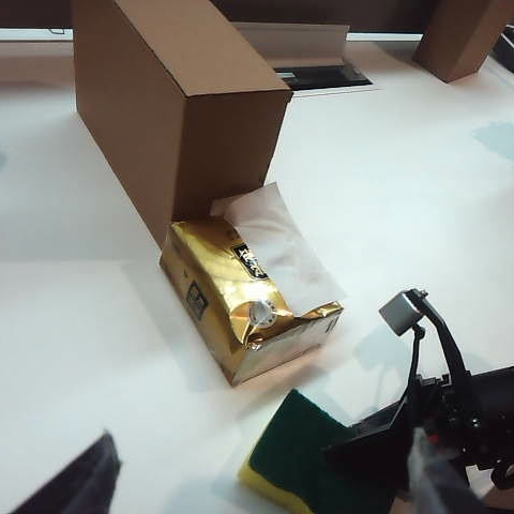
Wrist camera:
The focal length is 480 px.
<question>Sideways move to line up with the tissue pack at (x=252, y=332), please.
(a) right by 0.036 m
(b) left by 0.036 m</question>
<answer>b</answer>
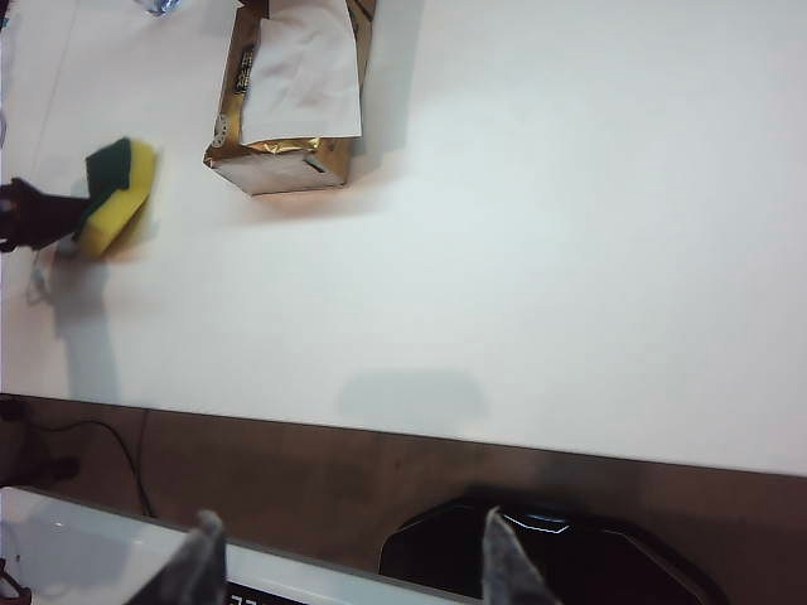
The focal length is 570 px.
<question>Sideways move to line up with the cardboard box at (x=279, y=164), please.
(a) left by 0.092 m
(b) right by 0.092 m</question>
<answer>a</answer>
